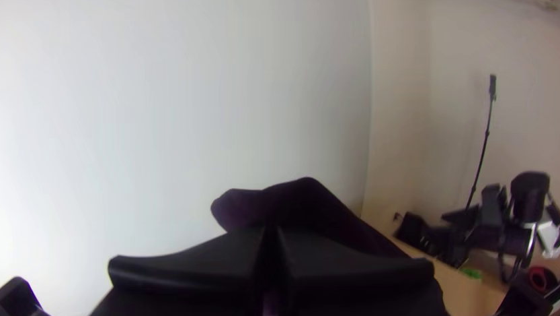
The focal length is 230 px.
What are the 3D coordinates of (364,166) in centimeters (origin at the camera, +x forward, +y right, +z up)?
(103.6, 39.7, -3.9)

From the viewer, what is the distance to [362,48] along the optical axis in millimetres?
847

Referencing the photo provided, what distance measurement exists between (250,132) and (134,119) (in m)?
0.31

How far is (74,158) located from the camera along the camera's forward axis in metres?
0.36

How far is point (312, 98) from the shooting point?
0.74 metres

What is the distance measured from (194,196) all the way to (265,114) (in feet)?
0.97

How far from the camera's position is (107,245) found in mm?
436

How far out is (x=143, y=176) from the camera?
473 mm

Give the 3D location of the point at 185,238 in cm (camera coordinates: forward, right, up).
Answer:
(57.1, -25.8, -21.9)

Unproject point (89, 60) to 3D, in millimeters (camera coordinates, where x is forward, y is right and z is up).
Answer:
(344, -410, 217)

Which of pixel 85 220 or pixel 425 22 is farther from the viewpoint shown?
pixel 425 22

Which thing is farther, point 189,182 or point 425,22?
point 425,22

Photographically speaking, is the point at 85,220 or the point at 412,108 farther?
the point at 412,108

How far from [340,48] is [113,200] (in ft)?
2.83

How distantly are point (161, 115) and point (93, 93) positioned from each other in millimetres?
176

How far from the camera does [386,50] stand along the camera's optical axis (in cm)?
96.5

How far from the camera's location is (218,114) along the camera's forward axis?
56.1 centimetres

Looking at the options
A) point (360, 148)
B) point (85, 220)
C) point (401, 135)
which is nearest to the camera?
point (85, 220)

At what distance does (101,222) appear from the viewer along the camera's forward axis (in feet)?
1.38

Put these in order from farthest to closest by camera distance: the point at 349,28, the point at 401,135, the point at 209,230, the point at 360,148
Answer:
the point at 401,135 > the point at 360,148 > the point at 349,28 > the point at 209,230

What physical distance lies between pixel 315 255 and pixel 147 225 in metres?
0.58

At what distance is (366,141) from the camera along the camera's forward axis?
39.30 inches

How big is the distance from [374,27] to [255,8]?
61.9 cm
